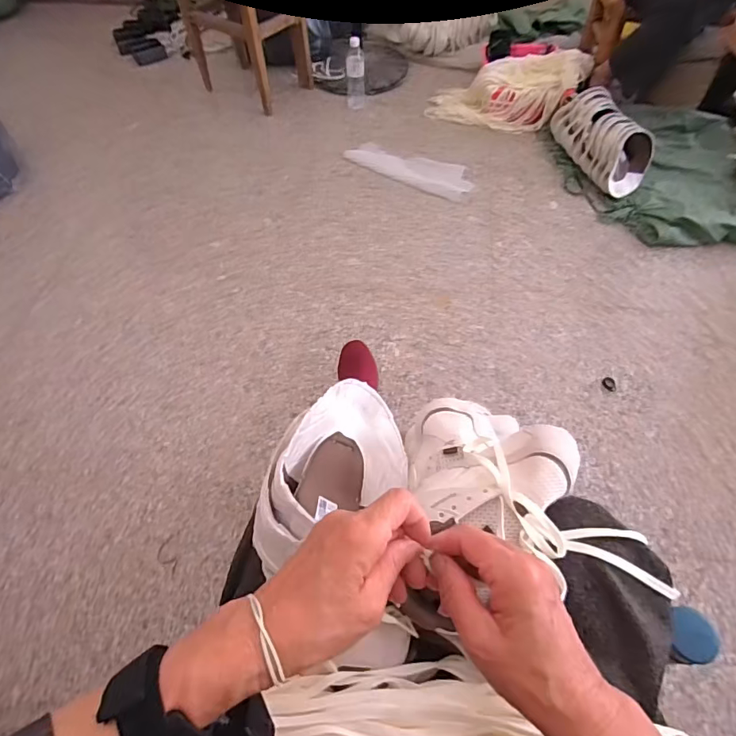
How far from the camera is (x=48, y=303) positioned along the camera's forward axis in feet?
3.638

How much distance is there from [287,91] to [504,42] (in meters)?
0.804

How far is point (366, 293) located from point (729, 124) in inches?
55.42

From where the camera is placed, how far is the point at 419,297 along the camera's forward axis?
45.93 inches

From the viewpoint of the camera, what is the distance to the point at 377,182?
1.419 meters

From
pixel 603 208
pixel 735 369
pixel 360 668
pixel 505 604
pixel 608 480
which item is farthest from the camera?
pixel 603 208

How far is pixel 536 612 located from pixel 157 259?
4.040 ft

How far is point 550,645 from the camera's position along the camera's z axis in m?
0.254

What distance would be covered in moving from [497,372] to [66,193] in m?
1.302

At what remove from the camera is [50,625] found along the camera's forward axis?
2.525 ft

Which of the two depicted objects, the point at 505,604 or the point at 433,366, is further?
the point at 433,366

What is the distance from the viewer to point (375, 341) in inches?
43.12

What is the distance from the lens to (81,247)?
4.047 feet

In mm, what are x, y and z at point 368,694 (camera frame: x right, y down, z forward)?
(0, 275, 388)

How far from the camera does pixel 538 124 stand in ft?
5.062

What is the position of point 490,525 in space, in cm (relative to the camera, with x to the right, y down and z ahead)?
(10.7, 13.7, 40.2)

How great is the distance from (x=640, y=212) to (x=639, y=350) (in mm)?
464

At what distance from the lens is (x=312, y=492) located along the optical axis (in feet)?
1.533

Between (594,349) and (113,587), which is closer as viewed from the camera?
(113,587)

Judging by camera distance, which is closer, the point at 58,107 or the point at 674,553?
the point at 674,553

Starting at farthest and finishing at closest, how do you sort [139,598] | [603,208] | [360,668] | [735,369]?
[603,208] > [735,369] > [139,598] > [360,668]

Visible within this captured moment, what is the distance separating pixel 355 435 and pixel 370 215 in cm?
96.3

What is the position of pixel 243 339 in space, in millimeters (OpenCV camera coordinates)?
(-294, -69, 1094)
